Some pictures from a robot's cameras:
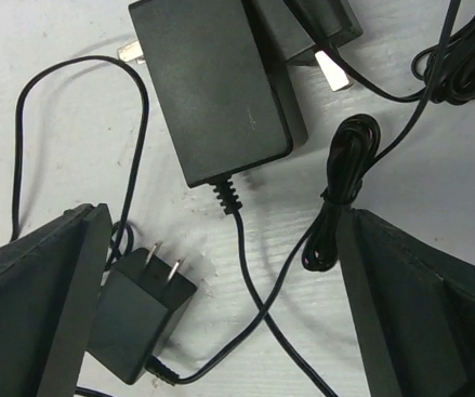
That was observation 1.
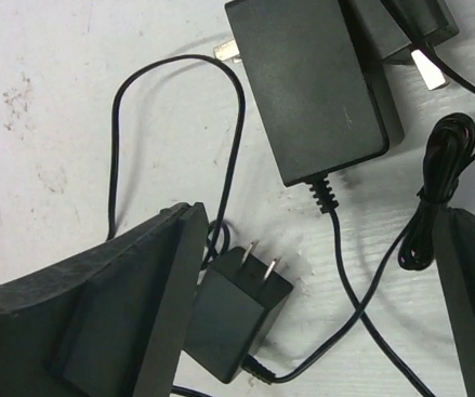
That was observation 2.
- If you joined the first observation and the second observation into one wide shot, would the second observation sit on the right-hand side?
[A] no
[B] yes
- [A] no
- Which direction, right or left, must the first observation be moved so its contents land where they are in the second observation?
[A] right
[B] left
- [A] right
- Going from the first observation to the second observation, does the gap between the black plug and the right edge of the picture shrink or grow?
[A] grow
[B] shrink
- [B] shrink
